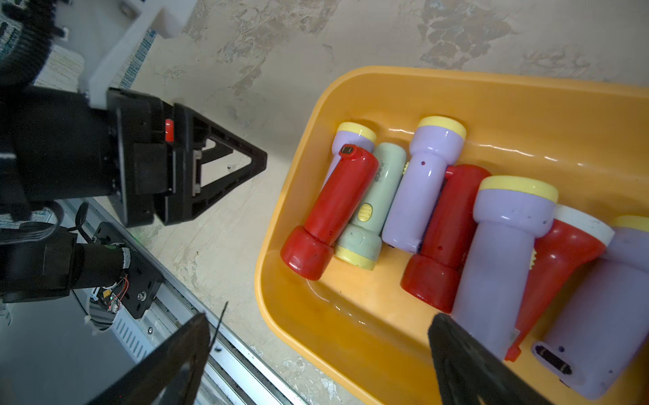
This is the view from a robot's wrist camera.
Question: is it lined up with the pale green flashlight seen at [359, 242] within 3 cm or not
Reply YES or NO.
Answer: NO

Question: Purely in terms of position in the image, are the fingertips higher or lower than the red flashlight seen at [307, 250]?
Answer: lower

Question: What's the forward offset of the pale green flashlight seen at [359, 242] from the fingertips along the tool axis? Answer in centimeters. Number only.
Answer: 11.8

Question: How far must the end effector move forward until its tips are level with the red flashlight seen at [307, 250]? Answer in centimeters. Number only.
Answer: 11.1

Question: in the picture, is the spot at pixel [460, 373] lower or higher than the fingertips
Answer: lower

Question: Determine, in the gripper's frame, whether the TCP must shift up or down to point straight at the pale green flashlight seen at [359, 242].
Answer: down

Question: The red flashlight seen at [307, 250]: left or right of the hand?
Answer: left

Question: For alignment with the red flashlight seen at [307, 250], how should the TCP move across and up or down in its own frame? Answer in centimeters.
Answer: 1.4 left and 4.8 down

